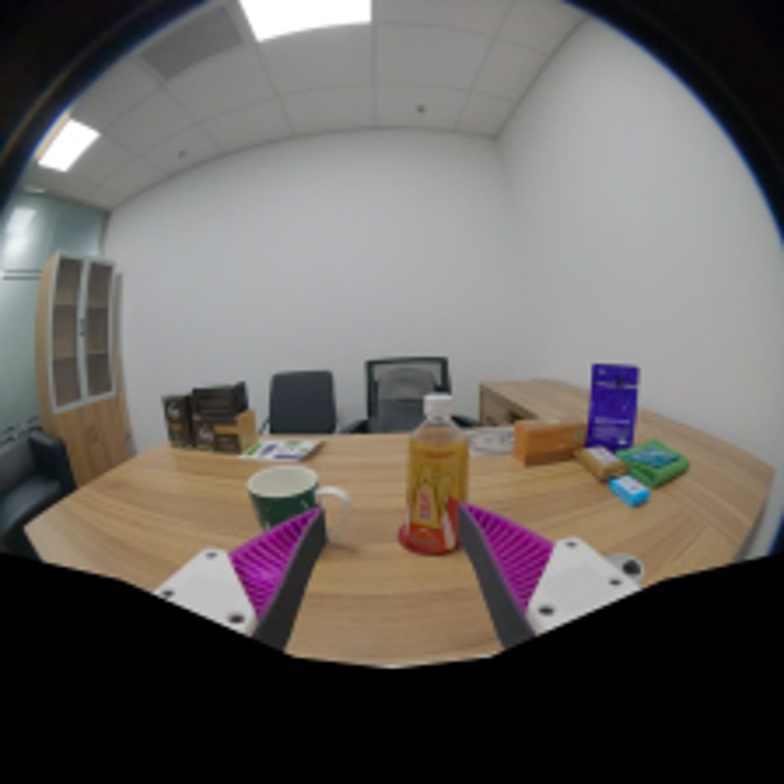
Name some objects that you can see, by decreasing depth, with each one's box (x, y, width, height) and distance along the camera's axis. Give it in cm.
- black office chair: [259, 371, 77, 63], 163.0 cm
- black office chair: [346, 357, 134, 77], 140.7 cm
- small brown box: [214, 410, 45, 45], 67.5 cm
- black box: [192, 413, 22, 39], 65.4 cm
- black box: [161, 392, 31, 56], 65.1 cm
- black box: [192, 382, 56, 38], 64.3 cm
- small brown box: [514, 420, 74, 46], 54.0 cm
- purple bag: [584, 364, 56, 88], 52.7 cm
- small brown box: [574, 448, 52, 32], 44.1 cm
- green and white mug: [248, 466, 102, 73], 35.7 cm
- small blue box: [609, 476, 42, 32], 35.5 cm
- plastic drink bottle: [399, 396, 70, 160], 29.6 cm

